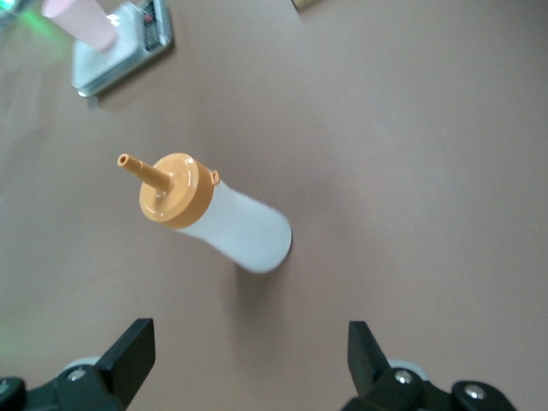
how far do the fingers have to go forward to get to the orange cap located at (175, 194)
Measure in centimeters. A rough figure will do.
7cm
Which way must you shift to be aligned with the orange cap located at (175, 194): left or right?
left
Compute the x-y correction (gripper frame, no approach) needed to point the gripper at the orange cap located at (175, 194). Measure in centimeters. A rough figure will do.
6cm left, 6cm up
